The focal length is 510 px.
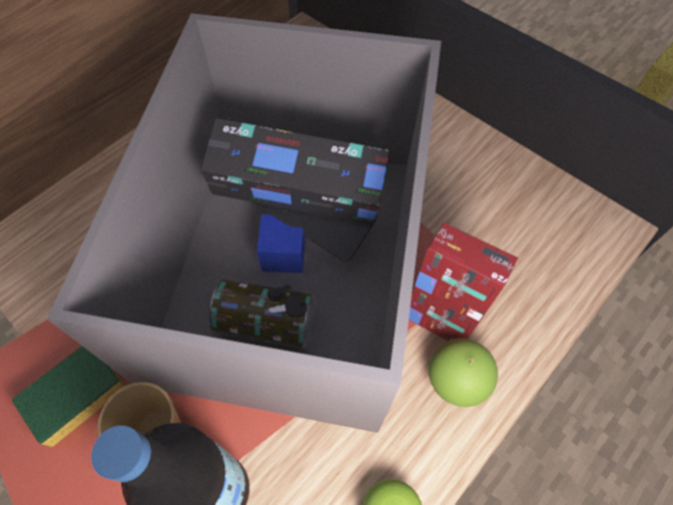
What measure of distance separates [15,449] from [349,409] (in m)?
0.40

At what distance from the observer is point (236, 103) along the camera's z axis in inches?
28.55

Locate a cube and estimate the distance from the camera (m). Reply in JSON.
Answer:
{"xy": [280, 246], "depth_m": 0.647}

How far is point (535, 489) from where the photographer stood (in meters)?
1.43

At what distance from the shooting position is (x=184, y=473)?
36.8cm

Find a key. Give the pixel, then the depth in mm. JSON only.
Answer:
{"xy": [291, 307], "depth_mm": 590}

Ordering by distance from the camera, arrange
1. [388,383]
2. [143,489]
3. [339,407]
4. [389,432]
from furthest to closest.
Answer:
[389,432], [339,407], [388,383], [143,489]

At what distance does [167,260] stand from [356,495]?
355 millimetres

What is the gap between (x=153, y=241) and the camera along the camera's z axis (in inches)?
23.20

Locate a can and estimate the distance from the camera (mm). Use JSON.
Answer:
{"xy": [254, 316], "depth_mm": 595}

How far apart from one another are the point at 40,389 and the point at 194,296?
20.6cm

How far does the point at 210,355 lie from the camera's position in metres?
0.43

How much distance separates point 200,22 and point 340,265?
349 millimetres

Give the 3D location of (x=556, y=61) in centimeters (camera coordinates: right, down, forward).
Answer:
(28.2, -24.5, 67.3)

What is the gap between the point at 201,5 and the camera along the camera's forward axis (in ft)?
2.75

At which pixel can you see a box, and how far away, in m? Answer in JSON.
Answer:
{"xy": [294, 170], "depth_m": 0.583}

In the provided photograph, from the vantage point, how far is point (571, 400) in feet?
5.07

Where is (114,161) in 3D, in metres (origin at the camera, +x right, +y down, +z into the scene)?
(-0.344, -0.141, 0.785)

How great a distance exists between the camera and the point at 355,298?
67.5 centimetres

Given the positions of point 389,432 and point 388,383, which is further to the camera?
point 389,432
